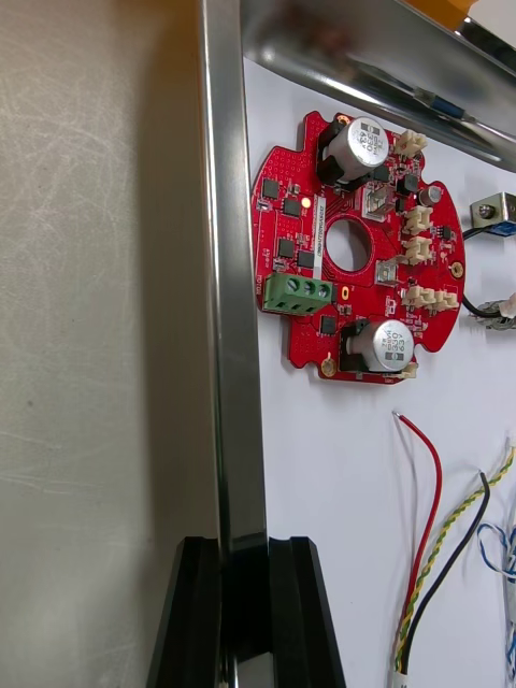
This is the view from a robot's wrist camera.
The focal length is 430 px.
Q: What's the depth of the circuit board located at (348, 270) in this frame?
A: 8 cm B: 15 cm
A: B
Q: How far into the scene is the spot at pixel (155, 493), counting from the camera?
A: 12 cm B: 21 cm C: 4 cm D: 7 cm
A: A
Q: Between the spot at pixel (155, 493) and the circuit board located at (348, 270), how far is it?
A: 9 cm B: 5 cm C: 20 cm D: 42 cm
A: A
